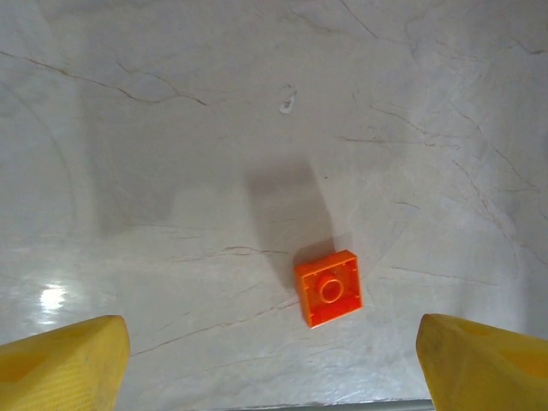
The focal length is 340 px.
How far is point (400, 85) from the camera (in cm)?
17.0
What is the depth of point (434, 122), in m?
0.182
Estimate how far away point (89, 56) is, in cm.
12.3
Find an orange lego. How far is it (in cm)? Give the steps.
Pixel: (328, 282)
Edges: (299, 298), (359, 279)
Span in pixels = sqrt((359 - 299)**2 + (298 - 279)**2) = 63 px
True span ~ 3.2 cm
Depth = focal length * true span / span in pixels = 340 * 3.2 / 63 = 17.3 cm
